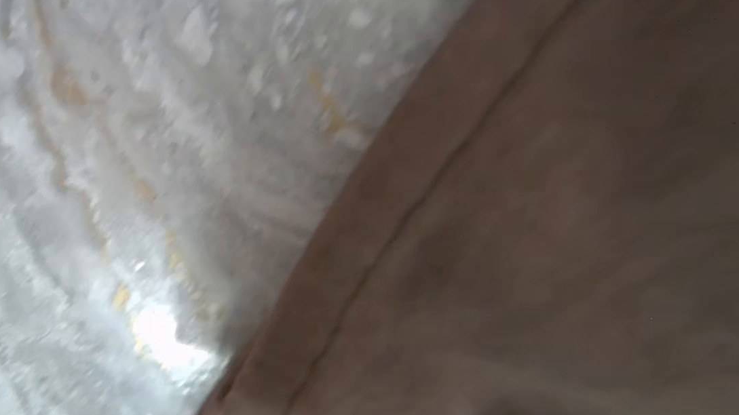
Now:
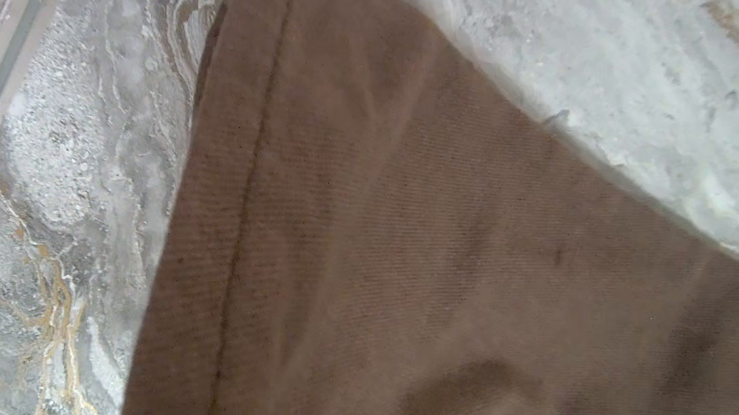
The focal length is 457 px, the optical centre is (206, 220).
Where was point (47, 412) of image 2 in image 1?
out of view
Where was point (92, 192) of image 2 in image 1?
out of view
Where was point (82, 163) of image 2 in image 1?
out of view
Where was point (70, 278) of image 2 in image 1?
out of view
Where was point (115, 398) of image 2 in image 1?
out of view
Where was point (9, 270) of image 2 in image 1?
out of view
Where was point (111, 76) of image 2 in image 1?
out of view
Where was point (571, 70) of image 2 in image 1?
out of view
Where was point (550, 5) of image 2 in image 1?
out of view
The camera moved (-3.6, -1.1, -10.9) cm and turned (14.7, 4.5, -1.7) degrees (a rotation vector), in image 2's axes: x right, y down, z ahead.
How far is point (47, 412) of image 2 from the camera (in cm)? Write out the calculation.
Match in image 1: out of view, so can't triangulate
Estimated depth ~ 23.1 cm
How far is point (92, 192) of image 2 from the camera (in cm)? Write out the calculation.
Match in image 1: out of view, so can't triangulate
Estimated depth ~ 22.7 cm
